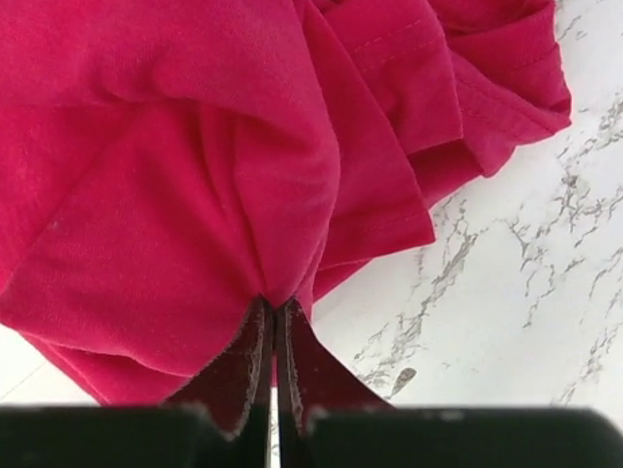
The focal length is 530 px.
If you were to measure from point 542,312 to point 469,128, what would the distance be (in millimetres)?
113

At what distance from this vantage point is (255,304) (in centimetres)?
13.7

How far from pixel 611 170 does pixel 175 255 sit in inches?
7.42

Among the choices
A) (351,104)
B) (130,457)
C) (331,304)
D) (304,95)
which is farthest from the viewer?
(331,304)

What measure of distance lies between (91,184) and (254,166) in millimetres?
49

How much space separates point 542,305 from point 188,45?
19.9 cm

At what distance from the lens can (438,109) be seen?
0.532 feet

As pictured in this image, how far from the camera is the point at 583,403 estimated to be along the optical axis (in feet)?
0.886

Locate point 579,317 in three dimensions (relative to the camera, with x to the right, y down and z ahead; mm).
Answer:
(125, 39, 252)

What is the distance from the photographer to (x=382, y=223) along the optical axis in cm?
17.5

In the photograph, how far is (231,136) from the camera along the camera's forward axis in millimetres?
139

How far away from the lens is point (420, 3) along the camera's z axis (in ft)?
0.493

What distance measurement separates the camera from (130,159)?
14.6 centimetres

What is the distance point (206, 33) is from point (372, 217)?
81 millimetres

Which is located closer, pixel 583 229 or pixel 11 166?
pixel 11 166

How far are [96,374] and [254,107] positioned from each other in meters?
0.103

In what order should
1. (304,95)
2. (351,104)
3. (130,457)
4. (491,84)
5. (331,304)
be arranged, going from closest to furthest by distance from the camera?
(130,457), (304,95), (351,104), (491,84), (331,304)

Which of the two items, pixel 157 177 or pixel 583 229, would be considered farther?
pixel 583 229

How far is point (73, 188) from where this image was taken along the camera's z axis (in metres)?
0.148

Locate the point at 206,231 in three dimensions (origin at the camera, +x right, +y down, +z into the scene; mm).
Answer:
(-29, -1, 146)

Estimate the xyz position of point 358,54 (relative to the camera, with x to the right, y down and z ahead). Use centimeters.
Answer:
(1.3, -5.1, 15.2)

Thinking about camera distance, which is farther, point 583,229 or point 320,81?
point 583,229

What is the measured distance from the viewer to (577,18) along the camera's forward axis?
0.674 ft
